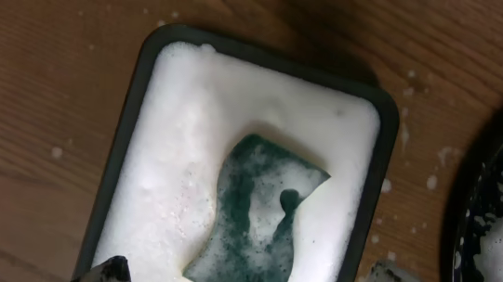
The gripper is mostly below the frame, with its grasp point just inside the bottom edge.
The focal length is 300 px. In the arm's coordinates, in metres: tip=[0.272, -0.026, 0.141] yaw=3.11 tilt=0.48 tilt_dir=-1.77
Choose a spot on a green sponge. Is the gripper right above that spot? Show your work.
Green sponge: pixel (258, 223)
Where the gripper would land: (235, 218)
Gap right in the image ≈ 0.016 m
Gap up in the image ≈ -0.003 m
Image right, in the arm's axes = (cos(yaw), sin(yaw)) = (cos(3.11), sin(3.11)) = (-1.000, 0.032)
Image up, in the arm's axes = (-sin(yaw), cos(yaw)) = (-0.032, -1.000)
Move = gap right * image right + gap up * image up = 0.016 * (-1.000, 0.032) + (-0.003) * (-0.032, -1.000) = (-0.016, 0.004) m
Goal = tip + move = (0.272, -0.026) + (-0.016, 0.004) = (0.256, -0.022) m
Distance to move = sqrt((-0.016)^2 + 0.004^2) = 0.016 m
Lined up (within 0.02 m)? 0.016 < 0.02, so yes
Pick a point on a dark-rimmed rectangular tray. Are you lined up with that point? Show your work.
Dark-rimmed rectangular tray: pixel (127, 139)
Where the gripper would land: (235, 218)
Gap right in the image ≈ -0.077 m
Gap up in the image ≈ 0.056 m
Image right, in the arm's axes = (cos(yaw), sin(yaw)) = (cos(3.11), sin(3.11)) = (-1.000, 0.032)
Image up, in the arm's axes = (-sin(yaw), cos(yaw)) = (-0.032, -1.000)
Move = gap right * image right + gap up * image up = -0.077 * (-1.000, 0.032) + 0.056 * (-0.032, -1.000) = (0.075, -0.058) m
Goal = tip + move = (0.272, -0.026) + (0.075, -0.058) = (0.347, -0.084) m
Distance to move = sqrt(0.075^2 + (-0.058)^2) = 0.095 m
Lined up (within 0.02 m)? 0.095 >= 0.02, so no
